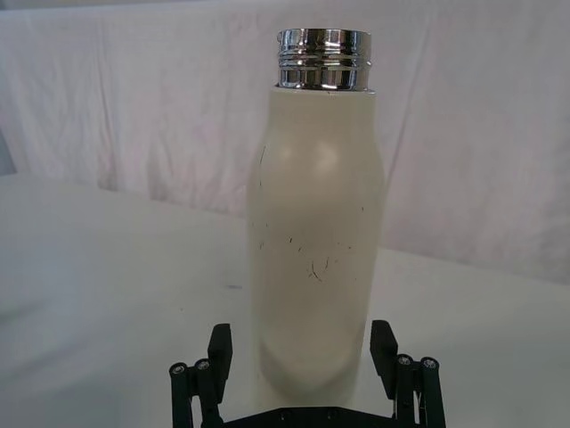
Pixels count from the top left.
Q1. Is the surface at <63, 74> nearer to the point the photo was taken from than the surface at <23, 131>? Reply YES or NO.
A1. YES

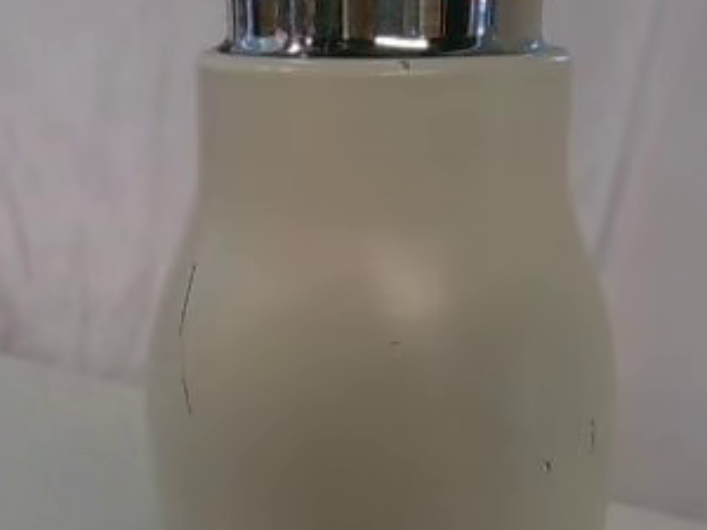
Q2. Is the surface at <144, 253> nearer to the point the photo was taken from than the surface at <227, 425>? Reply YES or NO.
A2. NO

